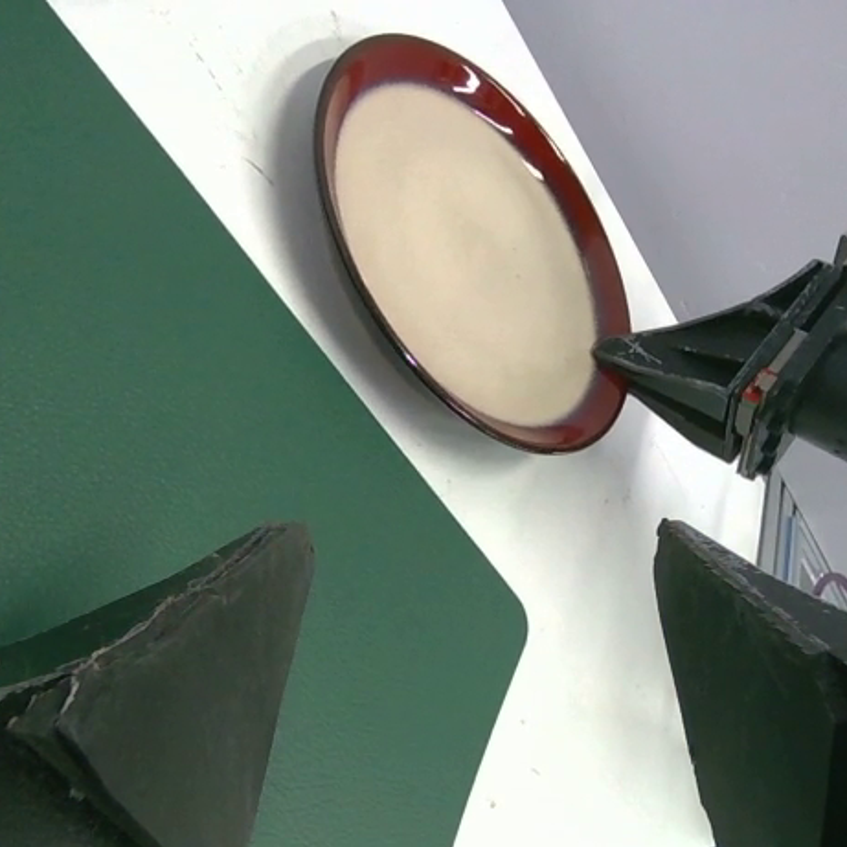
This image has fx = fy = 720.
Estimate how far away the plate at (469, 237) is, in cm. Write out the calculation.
Physical size ≈ 20.2 cm
Edge pixels: (344, 51), (601, 437)
Apparent size = √((601 - 344)² + (437 - 51)²) = 464 px
Depth = focal length × physical size / apparent size = 720 × 20.2 / 464 = 31.3 cm
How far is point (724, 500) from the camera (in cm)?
54.2
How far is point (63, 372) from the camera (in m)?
0.19
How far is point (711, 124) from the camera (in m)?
0.50
